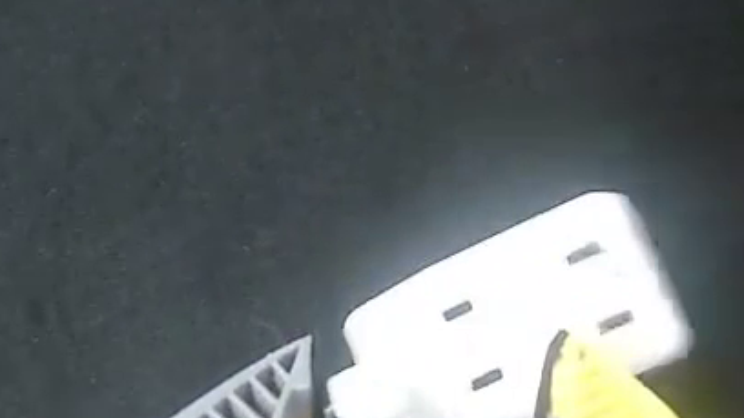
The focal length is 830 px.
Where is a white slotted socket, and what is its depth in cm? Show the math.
Location: (447, 345)
Edge pixels: (332, 405), (657, 265)
Apparent size = √((657 − 332)² + (405 − 265)²) = 354 px
True size ≈ 6.0 cm
Distance = focal length × true size ÷ apparent size = 830 × 6.0 ÷ 354 = 14.1 cm
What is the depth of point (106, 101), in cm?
17.5
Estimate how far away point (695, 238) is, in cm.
15.6
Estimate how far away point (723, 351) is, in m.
0.151
